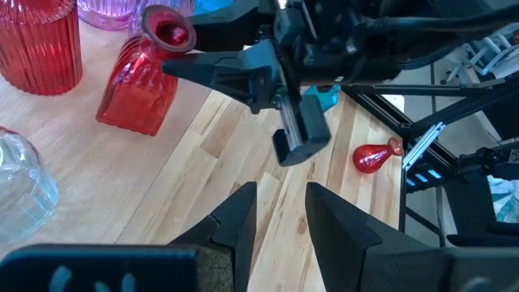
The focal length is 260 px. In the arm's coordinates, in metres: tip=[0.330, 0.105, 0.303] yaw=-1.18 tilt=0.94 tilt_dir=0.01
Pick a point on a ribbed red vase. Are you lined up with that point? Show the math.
Ribbed red vase: pixel (40, 49)
Where the gripper would land, going straight down: (190, 246)
Offset right in the picture ≈ -0.141 m
Offset up in the picture ≈ 0.120 m
Picture right, in the arm's axes = (cos(yaw), sin(yaw)) = (cos(-1.18), sin(-1.18)) = (0.381, -0.925)
Picture up, in the arm's axes = (-sin(yaw), cos(yaw)) = (0.925, 0.381)
Move = offset right × picture right + offset up × picture up = -0.141 × (0.381, -0.925) + 0.120 × (0.925, 0.381) = (0.057, 0.176) m
New position = tip + move = (0.330, 0.105) + (0.057, 0.176) = (0.387, 0.281) m
Distance to move = √(0.057² + 0.176²) = 0.185 m
Lined up (within 0.02 m)? 0.185 ≥ 0.02, so no
